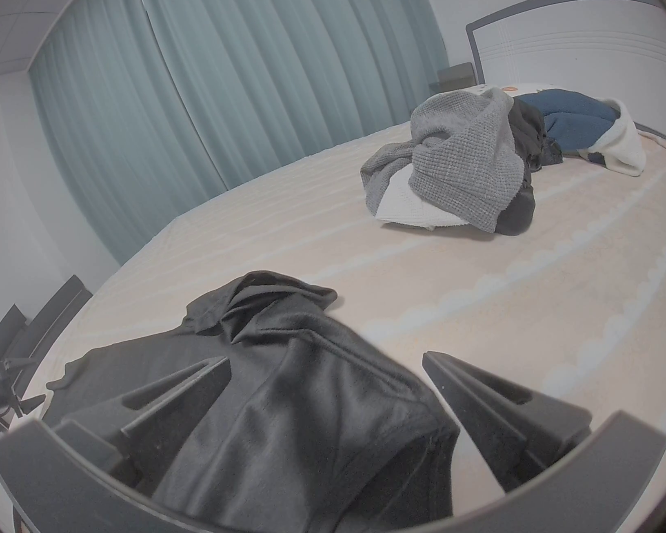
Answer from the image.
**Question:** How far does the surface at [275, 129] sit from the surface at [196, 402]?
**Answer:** ~1421 millimeters

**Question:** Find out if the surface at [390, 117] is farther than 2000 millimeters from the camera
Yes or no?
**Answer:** no

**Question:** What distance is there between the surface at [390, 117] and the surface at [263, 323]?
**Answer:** ~1454 millimeters

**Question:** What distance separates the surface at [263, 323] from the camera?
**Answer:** ~128 millimeters

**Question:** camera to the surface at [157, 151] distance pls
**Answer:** ~1078 millimeters

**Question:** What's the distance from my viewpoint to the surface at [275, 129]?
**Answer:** ~1125 millimeters

